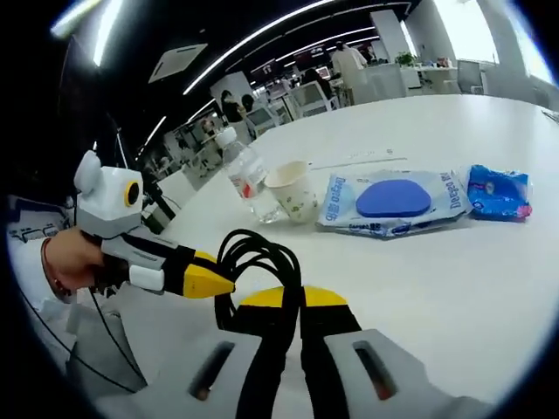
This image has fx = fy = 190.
<question>Reading the objects left to right like words in a sentence, does the package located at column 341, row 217 come after or before the bottle located at column 243, row 165?</question>
<answer>After.</answer>
<question>Put a dot at the midpoint of the package and the bottle located at column 243, row 165: is the bottle located at column 243, row 165 to the dot's right or left?</question>
<answer>Left.</answer>
